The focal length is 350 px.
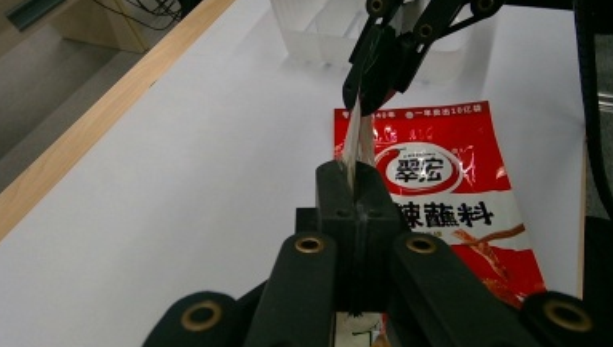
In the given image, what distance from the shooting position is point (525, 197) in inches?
11.69

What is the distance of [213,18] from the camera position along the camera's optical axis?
1.888ft

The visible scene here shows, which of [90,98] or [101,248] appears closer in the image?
[101,248]

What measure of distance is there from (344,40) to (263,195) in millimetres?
199

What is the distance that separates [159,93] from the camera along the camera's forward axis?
45.2cm

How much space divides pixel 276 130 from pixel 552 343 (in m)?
0.350

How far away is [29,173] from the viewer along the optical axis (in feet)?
1.411

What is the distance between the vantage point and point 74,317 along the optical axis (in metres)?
0.296

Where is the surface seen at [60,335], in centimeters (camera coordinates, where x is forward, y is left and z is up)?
(28.9, 20.5, -13.4)

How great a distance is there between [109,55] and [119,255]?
162.8 cm

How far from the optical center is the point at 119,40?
5.224 feet

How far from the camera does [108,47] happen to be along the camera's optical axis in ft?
5.465

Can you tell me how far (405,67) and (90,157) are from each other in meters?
0.388

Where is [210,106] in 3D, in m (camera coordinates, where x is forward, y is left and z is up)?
(0.424, 0.117, 0.082)

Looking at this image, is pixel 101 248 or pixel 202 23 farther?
pixel 202 23

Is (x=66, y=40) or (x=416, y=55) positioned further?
(x=66, y=40)

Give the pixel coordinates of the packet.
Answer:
[354,141]

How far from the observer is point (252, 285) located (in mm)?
290
